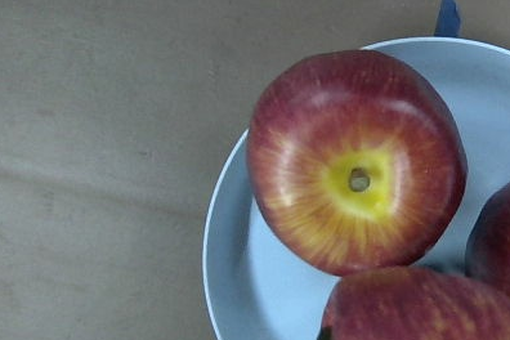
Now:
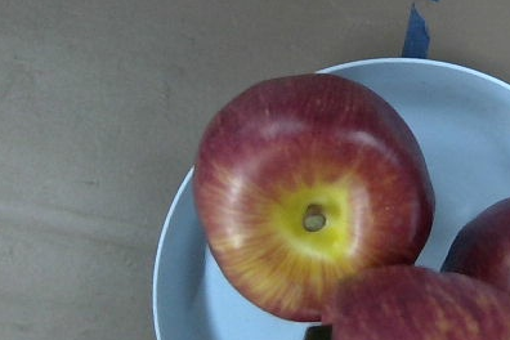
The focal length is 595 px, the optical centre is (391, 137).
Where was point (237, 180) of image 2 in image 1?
[291, 144]
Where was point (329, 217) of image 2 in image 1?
[372, 178]
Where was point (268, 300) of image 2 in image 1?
[316, 255]
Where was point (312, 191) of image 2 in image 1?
[357, 154]
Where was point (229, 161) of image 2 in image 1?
[283, 126]
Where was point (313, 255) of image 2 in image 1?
[357, 214]
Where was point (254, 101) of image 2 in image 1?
[305, 72]
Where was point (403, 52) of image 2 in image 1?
[436, 32]
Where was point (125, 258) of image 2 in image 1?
[175, 224]
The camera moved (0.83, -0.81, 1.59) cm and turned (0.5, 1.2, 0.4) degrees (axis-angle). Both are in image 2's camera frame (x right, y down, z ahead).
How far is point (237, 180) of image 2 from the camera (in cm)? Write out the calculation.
Same point in image 1: (291, 144)
Lens distortion: small
Without the rotation = (291, 144) rotated by (-0.5, -1.2, -0.4) degrees = (278, 150)
Shift in x = 278 - 237 = 41 px
Pixels from centre = 278 - 391 = -113 px
Depth = (focal length × move right - pixels from centre × move ahead) / shift = (595 × 0.83 - (-113) × 1.59) / 41 = (493.85 - (-179.67)) / 41 = 673.52 / 41 = 16.4 cm
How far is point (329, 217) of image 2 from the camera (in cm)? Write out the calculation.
Same point in image 1: (372, 178)
Lens distortion: small
Without the rotation = (372, 178) rotated by (-0.5, -1.2, -0.4) degrees = (360, 183)
Shift in y = 183 - 217 = -34 px
Pixels from centre = 183 - 137 = 46 px
Depth = (focal length × move down - pixels from centre × move ahead) / shift = (595 × (-0.81) - 46 × 1.59) / (-34) = (-481.95 - 73.14) / (-34) = -555.09 / (-34) = 16.3 cm
